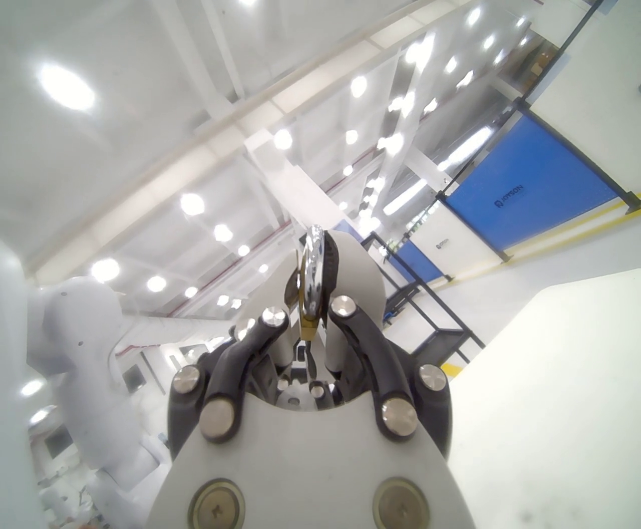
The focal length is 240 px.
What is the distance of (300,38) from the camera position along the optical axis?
2.972 metres

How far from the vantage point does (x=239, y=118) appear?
311.2cm

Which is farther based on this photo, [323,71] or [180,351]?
[180,351]

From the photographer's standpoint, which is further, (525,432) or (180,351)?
(180,351)

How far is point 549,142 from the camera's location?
1661 millimetres

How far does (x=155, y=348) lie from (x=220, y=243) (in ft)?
9.938

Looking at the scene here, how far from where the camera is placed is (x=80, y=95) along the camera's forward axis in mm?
2085

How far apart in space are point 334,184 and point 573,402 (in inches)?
229.34

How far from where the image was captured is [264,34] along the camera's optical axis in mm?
2691

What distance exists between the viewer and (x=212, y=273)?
567.6 centimetres

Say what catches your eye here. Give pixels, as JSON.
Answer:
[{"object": "lock", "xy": [312, 272]}]

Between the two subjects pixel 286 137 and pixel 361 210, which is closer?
pixel 286 137

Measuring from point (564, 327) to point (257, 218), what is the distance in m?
5.137

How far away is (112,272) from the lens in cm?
357.0

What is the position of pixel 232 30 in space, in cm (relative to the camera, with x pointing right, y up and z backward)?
(-93.0, 235.4, -247.0)

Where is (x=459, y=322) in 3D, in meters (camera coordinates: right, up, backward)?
(0.673, -0.345, -1.124)

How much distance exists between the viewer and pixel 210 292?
19.134 ft

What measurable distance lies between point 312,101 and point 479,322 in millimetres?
3196
